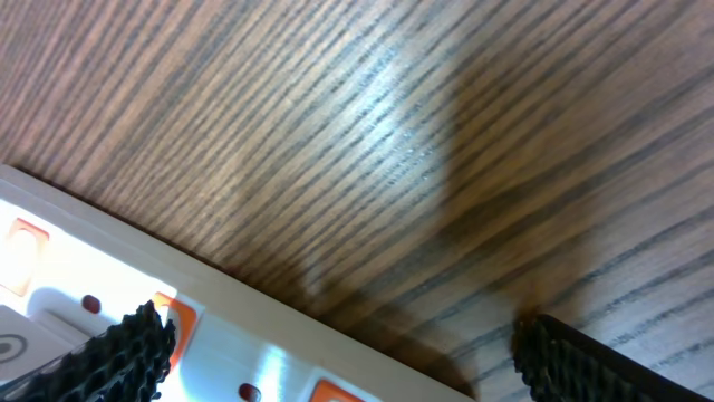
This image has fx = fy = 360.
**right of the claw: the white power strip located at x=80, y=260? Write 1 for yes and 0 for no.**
0

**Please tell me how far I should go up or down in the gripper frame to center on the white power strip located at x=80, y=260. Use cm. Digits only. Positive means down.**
-1.0

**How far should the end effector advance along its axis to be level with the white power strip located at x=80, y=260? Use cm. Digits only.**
1.8

